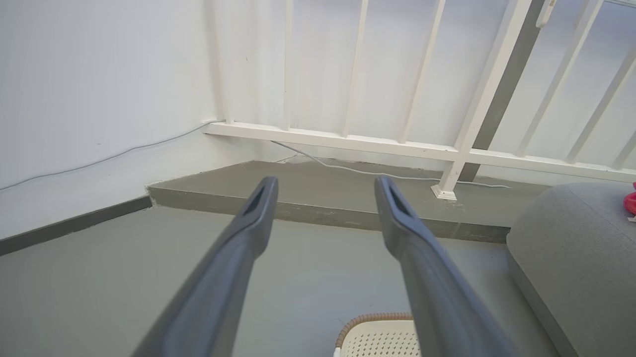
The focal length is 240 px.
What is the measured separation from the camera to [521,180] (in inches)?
40.98

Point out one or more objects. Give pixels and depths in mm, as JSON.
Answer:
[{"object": "white wall", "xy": [75, 99], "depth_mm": 558}]

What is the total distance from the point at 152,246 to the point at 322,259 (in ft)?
1.595

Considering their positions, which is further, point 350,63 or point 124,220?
point 350,63

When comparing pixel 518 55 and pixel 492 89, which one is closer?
pixel 492 89

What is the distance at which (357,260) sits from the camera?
69.7 centimetres

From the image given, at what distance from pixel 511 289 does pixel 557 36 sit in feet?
2.791

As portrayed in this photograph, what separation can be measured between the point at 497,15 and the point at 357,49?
1.895 ft

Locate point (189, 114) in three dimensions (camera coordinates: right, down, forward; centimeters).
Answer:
(-40.4, -17.4, 75.0)

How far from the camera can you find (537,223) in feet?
1.826

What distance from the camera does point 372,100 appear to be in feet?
3.224

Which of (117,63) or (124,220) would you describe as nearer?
(117,63)

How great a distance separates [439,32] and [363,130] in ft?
1.453

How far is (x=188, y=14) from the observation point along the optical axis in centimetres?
62.4

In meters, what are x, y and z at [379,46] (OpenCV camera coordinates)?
(0.225, -0.455, 0.878)

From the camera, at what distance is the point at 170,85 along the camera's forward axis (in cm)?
67.9

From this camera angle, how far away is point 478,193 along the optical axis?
92.8 centimetres

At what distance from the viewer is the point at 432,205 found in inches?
32.82
